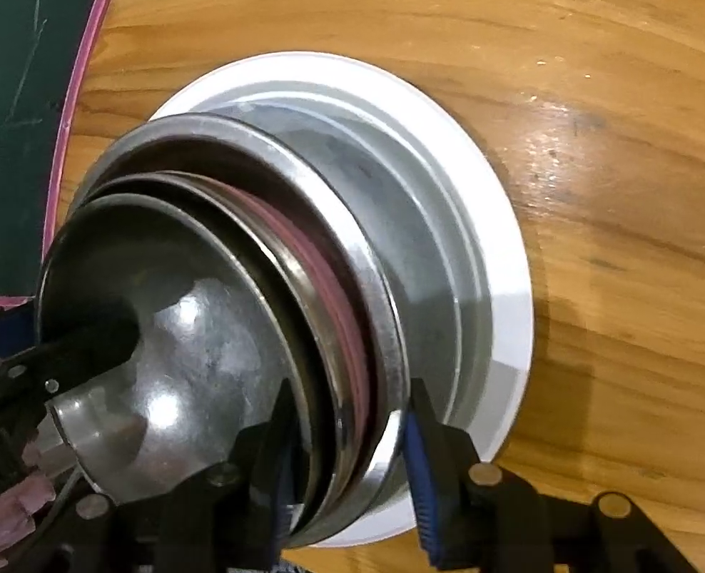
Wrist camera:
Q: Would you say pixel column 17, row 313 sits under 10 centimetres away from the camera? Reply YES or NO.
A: NO
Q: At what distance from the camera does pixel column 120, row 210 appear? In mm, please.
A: It's about 114 millimetres away.
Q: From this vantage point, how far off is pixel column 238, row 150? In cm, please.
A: Around 11.5 centimetres.
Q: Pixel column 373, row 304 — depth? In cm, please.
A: Looks like 10.8 centimetres.
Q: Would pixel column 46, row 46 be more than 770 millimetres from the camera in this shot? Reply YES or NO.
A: NO
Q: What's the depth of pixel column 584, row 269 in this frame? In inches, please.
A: It's 5.9 inches away.
